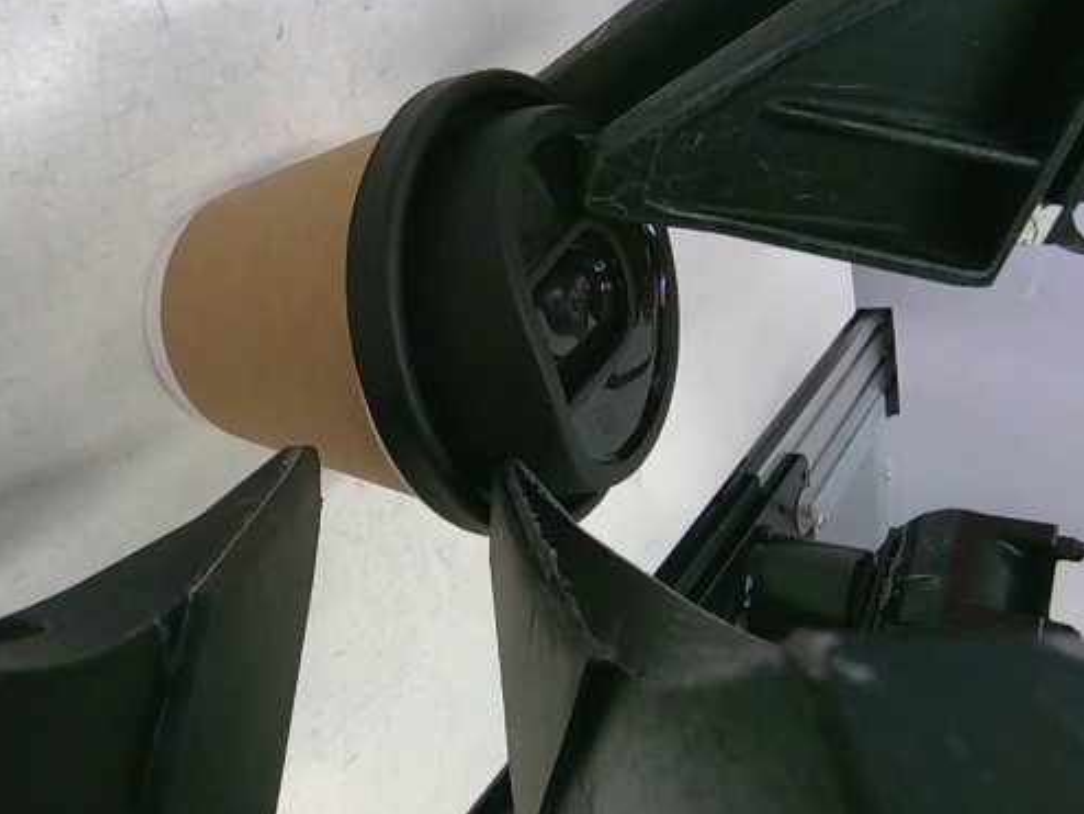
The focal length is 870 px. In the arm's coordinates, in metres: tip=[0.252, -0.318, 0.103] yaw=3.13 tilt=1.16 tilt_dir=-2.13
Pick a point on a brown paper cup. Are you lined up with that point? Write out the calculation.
Brown paper cup: pixel (246, 310)
Going straight down, the gripper lands at: (401, 473)
Error right in the image ≈ -0.005 m
Error up in the image ≈ 0.030 m
Image right, in the arm's axes = (cos(yaw), sin(yaw)) = (cos(3.13), sin(3.13)) = (-1.000, 0.012)
Image up, in the arm's axes = (-sin(yaw), cos(yaw)) = (-0.012, -1.000)
Move = error right × image right + error up × image up = -0.005 × (-1.000, 0.012) + 0.030 × (-0.012, -1.000) = (0.005, -0.030) m
Goal = tip + move = (0.252, -0.318) + (0.005, -0.030) = (0.257, -0.348) m
Length of the move = √(0.005² + (-0.030)²) = 0.030 m
Lined up (within 0.02 m)? 0.030 ≥ 0.02, so no
